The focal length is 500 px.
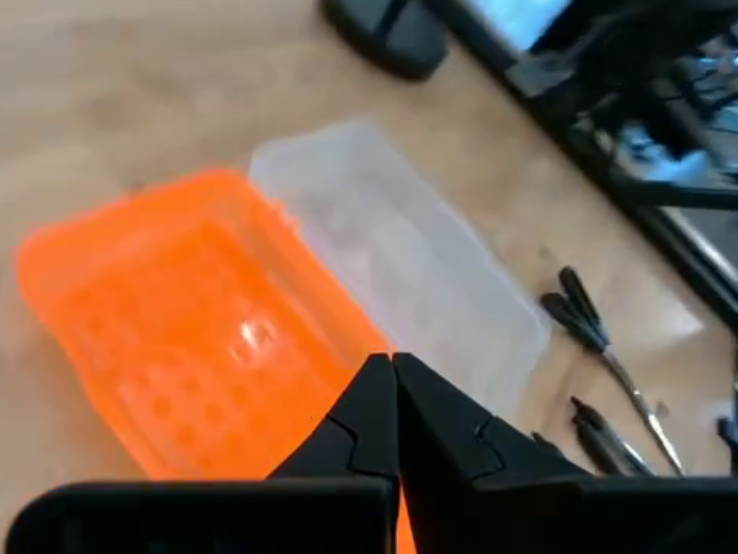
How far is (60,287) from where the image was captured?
219 mm

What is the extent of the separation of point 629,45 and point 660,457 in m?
0.440

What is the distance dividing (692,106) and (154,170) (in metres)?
0.853

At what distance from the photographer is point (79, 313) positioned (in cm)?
22.0

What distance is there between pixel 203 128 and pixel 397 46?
0.243 m

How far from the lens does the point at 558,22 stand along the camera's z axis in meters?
0.906

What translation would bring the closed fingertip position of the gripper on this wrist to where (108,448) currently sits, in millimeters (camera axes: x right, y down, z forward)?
(-115, 53, 94)

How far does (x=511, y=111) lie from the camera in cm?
60.8

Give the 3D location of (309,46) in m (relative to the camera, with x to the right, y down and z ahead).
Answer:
(-0.053, -0.204, 0.441)

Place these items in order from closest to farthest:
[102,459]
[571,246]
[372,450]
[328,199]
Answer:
[372,450], [102,459], [328,199], [571,246]

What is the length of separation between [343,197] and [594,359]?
265 mm

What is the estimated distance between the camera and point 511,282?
429mm

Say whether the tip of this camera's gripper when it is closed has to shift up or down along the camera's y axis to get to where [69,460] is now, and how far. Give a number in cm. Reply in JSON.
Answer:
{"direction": "down", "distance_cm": 5.5}

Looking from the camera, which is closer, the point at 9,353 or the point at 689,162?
the point at 9,353

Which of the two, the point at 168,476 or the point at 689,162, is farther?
the point at 689,162

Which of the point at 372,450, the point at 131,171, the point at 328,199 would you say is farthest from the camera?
the point at 328,199

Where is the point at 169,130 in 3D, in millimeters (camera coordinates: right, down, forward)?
(-127, -93, 309)

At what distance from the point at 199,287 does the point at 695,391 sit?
0.509 meters

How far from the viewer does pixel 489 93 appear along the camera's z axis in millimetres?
602

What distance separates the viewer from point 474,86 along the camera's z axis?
585mm

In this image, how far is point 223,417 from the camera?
0.774 ft

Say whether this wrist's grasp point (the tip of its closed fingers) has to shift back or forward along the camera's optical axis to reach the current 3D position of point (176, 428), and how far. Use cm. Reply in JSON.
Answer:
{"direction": "forward", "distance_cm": 10.8}

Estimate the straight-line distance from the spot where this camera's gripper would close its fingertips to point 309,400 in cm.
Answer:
16.4

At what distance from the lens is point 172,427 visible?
21.7 cm

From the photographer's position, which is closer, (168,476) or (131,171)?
(168,476)

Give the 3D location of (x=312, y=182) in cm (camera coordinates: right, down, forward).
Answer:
(-4.1, -6.8, 35.6)

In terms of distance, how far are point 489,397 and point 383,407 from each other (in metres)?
0.287
